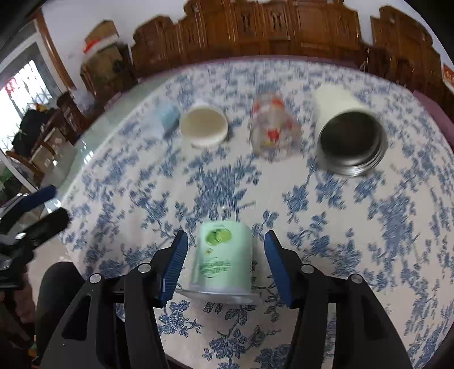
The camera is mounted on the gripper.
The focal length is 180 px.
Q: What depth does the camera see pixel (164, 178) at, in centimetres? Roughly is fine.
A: 25 centimetres
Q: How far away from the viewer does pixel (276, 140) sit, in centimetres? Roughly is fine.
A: 23 centimetres
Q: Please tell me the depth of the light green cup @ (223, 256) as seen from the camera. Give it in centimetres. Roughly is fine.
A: 12 centimetres
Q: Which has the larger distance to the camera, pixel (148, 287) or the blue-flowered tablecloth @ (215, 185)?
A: the blue-flowered tablecloth @ (215, 185)
